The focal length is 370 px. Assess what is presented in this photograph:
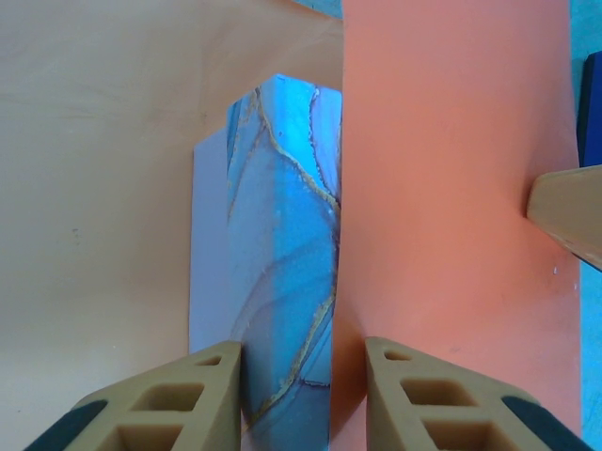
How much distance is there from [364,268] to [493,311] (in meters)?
0.058

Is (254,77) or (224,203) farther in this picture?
(254,77)

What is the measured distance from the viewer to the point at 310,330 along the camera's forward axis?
0.260ft

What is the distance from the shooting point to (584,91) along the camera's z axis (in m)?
0.322

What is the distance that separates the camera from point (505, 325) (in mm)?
122

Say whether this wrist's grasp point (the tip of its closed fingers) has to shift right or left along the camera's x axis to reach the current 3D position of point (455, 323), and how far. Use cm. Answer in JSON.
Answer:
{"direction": "right", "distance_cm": 4.6}

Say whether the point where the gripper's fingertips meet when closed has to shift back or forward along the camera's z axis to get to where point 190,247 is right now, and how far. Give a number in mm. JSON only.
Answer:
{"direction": "forward", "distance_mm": 43}

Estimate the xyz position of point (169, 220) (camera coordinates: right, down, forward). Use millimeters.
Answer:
(-46, -1, 133)

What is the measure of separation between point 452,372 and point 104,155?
0.119m

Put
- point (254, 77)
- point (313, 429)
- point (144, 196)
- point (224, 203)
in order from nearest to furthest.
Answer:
point (313, 429) → point (224, 203) → point (144, 196) → point (254, 77)

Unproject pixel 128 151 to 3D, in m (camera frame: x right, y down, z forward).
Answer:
(-0.058, -0.025, 0.126)

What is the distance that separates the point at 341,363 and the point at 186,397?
0.113ft

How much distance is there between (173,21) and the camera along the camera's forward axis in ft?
0.440

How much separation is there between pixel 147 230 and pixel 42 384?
0.185ft

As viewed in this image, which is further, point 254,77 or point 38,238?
point 254,77

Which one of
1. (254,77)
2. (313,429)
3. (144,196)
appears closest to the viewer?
(313,429)

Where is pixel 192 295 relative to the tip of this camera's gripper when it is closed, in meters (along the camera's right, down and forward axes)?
(-0.038, -0.009, 0.036)

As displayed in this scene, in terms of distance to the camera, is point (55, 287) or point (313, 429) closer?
point (313, 429)

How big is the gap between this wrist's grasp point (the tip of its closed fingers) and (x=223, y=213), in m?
0.045

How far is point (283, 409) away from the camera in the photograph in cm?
7.7

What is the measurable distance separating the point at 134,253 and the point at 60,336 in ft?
0.110

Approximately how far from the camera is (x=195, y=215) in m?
0.131

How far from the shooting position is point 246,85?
15.0 centimetres

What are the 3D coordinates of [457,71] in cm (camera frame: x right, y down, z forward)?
(4.9, -4.6, 11.1)

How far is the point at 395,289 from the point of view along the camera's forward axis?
0.311 feet

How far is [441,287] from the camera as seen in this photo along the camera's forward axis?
0.344 feet

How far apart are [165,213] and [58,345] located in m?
0.053
